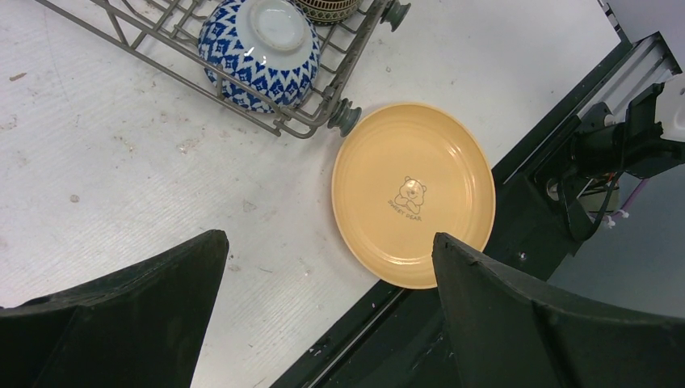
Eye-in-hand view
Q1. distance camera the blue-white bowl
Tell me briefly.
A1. It's 28.9 centimetres away.

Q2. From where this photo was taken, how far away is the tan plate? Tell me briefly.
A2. It's 39.9 centimetres away.

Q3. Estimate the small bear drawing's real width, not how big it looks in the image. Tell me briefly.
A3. Looks like 3.3 centimetres.

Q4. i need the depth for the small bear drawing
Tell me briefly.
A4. Around 39.4 centimetres.

